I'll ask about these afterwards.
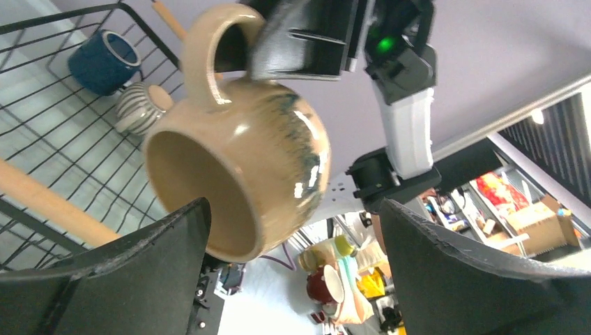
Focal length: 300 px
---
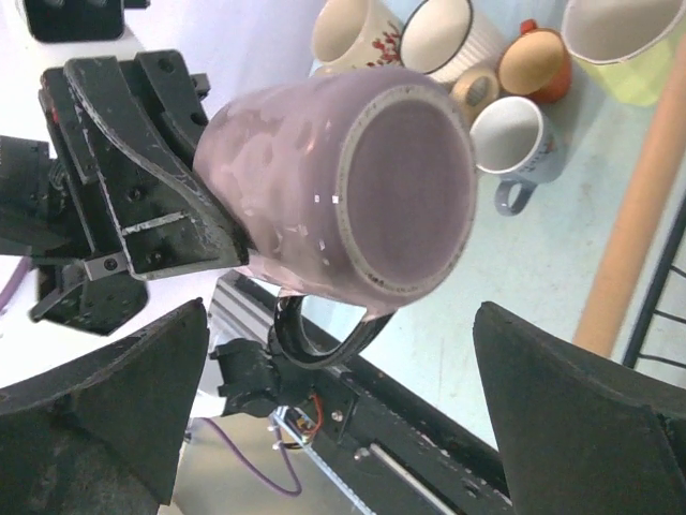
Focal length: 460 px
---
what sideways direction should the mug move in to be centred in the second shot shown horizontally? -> left
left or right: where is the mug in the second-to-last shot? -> left
